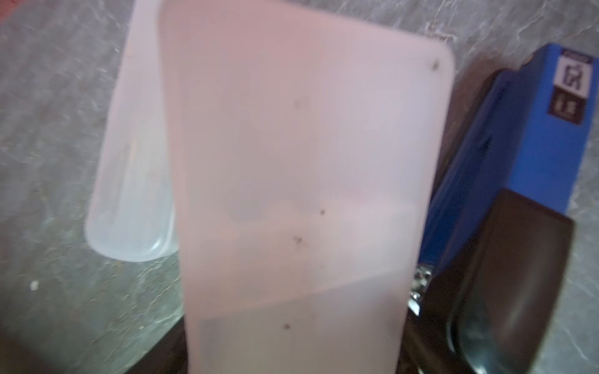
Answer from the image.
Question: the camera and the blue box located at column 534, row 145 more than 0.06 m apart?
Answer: Yes

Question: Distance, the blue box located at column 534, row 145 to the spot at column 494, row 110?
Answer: That's roughly 0.046 m.

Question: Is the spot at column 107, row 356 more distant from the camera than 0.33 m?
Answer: No

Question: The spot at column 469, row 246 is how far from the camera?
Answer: It's 0.083 m away.

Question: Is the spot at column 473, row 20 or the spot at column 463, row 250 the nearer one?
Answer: The spot at column 463, row 250, I think.

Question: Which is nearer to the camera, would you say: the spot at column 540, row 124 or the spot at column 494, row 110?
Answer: It's the spot at column 540, row 124.

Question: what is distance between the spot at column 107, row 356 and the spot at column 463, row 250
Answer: Around 0.242 m.

